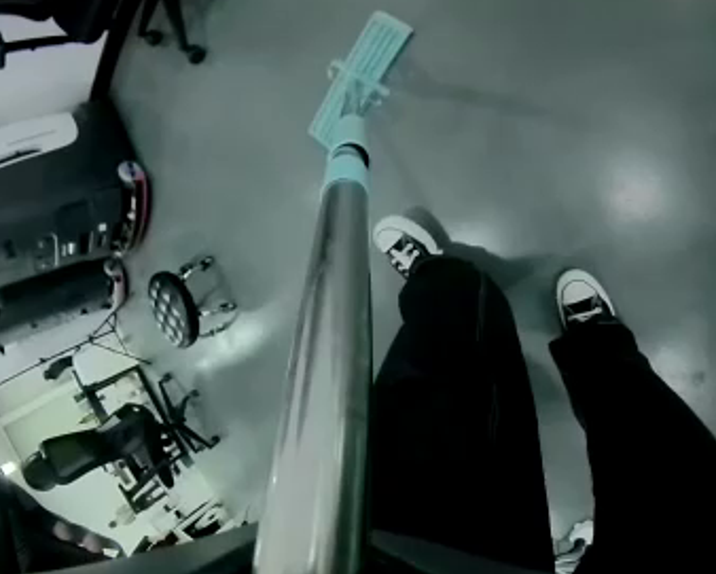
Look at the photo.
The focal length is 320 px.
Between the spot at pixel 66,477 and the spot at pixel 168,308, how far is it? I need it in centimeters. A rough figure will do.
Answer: about 114 cm
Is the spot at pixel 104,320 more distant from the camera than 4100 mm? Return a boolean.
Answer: false
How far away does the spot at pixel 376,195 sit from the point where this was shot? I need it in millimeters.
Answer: about 824 mm
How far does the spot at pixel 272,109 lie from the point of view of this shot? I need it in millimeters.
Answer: about 917 mm
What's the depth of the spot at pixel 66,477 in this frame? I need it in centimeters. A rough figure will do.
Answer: about 106 cm
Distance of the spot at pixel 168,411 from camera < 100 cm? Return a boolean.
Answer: false
